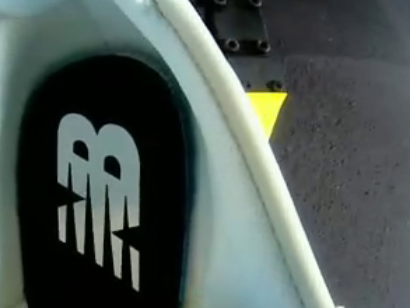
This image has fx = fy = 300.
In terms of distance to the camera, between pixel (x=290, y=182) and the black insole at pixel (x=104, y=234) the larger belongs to pixel (x=290, y=182).
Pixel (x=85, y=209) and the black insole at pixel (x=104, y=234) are 1.0 cm apart.
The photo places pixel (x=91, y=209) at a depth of 8.6 cm.
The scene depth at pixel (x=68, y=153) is 8.7 cm.
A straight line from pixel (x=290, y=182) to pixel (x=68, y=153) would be 9.7 cm long.
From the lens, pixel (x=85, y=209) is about 8.6 cm away.
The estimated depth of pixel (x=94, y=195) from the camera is 8.6 cm.
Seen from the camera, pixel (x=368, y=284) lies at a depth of 12.4 cm.
